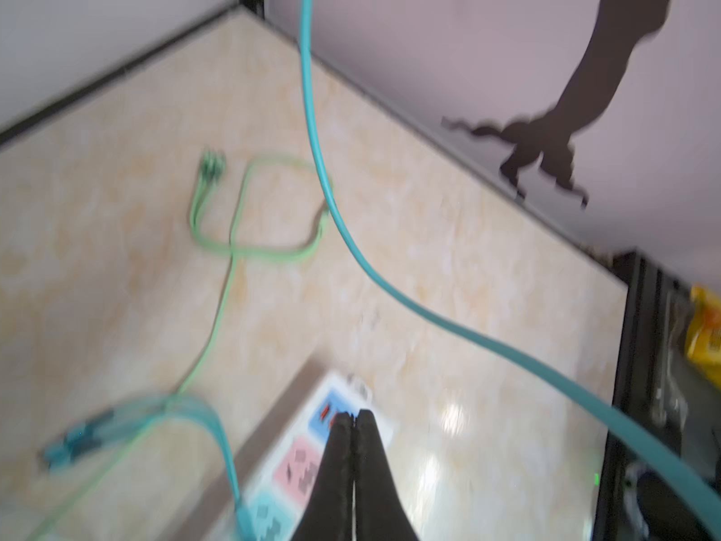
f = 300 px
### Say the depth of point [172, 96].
roughly 36.5cm

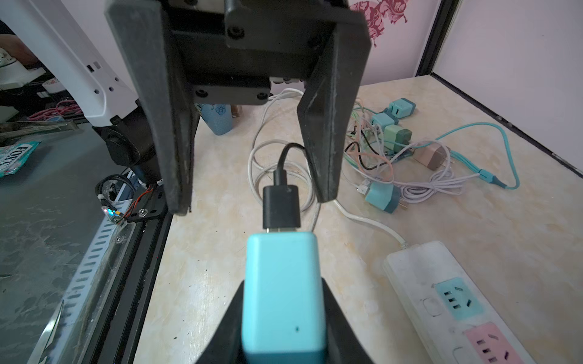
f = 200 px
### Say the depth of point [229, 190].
roughly 40.0cm

